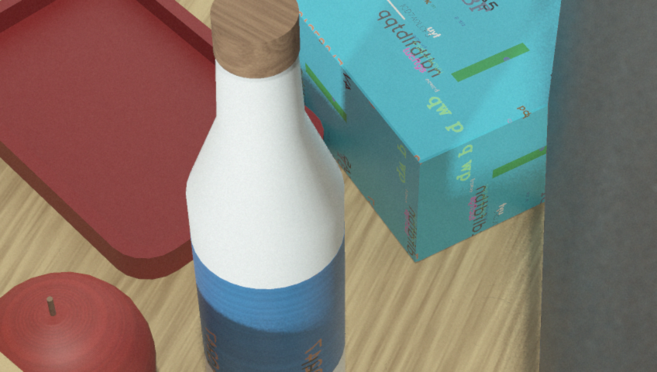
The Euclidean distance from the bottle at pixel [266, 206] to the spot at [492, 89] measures 186 mm.
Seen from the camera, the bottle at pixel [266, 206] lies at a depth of 618 mm.
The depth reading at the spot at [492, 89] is 769 mm.
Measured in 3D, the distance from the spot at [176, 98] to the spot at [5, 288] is 137 mm.
